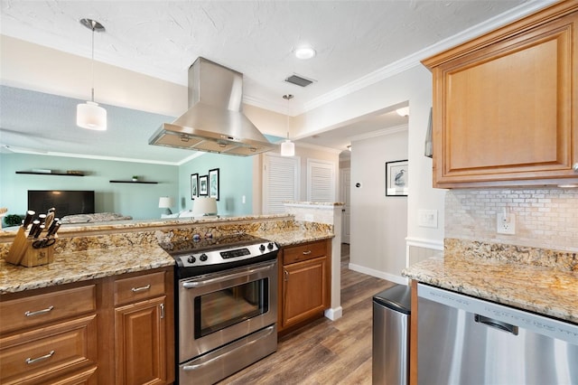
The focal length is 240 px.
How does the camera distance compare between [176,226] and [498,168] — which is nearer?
[498,168]

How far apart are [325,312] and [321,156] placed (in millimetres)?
3325

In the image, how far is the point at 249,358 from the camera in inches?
71.7

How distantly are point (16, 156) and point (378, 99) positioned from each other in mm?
7900

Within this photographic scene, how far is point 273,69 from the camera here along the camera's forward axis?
2.22 meters

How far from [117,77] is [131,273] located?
5.58ft

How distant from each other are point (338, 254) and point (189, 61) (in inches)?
92.8

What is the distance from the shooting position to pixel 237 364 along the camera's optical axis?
1.76 metres

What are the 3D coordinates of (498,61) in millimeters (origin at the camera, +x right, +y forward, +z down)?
(1102, 1238, -685)

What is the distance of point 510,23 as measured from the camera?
1169 millimetres

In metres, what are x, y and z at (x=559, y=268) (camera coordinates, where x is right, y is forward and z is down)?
(1.45, 1.26, 0.41)

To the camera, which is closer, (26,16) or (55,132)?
(26,16)

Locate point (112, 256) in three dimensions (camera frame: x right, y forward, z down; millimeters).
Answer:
(-1159, 1549, 418)

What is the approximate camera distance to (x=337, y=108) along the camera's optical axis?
2686 mm

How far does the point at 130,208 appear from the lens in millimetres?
7094

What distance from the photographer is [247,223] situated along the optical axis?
247cm

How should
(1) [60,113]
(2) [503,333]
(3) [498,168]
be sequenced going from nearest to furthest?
1. (2) [503,333]
2. (3) [498,168]
3. (1) [60,113]

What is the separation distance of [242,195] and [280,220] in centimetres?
174

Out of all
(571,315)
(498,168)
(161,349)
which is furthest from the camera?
(161,349)

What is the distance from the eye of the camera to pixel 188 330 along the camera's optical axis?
1.53 m

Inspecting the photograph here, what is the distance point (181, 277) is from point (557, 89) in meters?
2.20

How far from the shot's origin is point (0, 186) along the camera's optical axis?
5355mm

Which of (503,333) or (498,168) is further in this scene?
(498,168)
